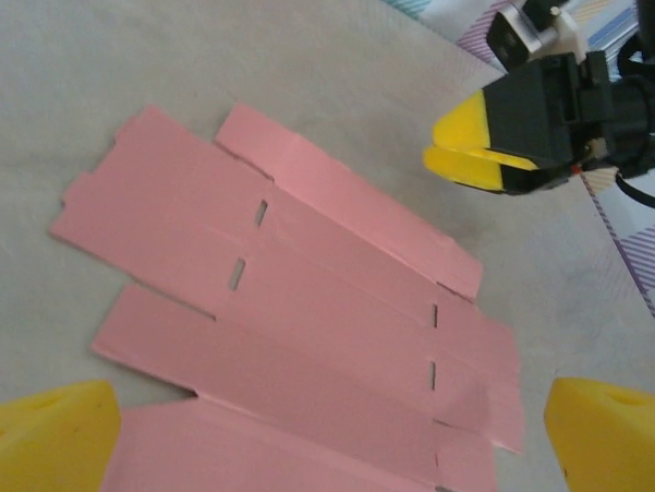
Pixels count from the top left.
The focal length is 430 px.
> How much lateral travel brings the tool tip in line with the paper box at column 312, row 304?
The arm's lateral step to align the jaws with the paper box at column 312, row 304 is 0.9 centimeters left.
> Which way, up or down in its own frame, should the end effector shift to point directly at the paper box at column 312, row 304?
In the gripper frame, the vertical direction toward the paper box at column 312, row 304 is down.
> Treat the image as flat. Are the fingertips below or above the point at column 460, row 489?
The fingertips appear above the point at column 460, row 489 in the image.
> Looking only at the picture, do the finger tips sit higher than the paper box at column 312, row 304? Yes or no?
No.
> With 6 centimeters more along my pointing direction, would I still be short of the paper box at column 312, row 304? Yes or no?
yes
